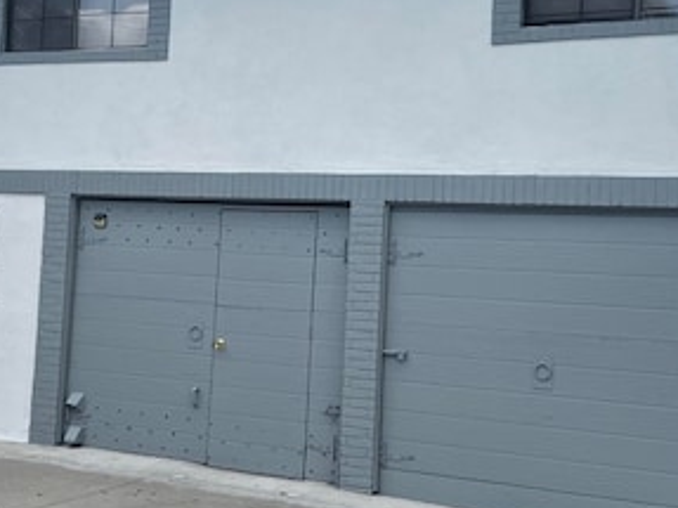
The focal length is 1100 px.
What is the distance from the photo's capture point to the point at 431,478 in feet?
28.8

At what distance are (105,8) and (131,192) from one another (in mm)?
1853

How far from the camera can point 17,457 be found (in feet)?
31.7

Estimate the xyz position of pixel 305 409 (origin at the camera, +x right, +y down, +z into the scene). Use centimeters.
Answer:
(-29, 131, 924)

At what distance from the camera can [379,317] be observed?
8.91 m

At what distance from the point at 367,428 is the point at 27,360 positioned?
353 centimetres

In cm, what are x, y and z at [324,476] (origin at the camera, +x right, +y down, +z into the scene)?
(-13, 183, 915)

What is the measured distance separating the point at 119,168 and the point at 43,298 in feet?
4.79

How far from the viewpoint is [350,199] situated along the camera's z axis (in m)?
9.04

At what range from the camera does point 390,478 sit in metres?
8.90

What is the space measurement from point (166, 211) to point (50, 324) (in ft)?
5.17

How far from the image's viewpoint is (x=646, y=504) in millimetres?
8069

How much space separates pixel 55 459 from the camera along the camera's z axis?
9.64m

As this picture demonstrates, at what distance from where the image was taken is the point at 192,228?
9.80 meters

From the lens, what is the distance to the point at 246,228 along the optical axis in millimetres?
9580

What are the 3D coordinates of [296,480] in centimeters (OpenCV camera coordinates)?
(-37, 189, 921)
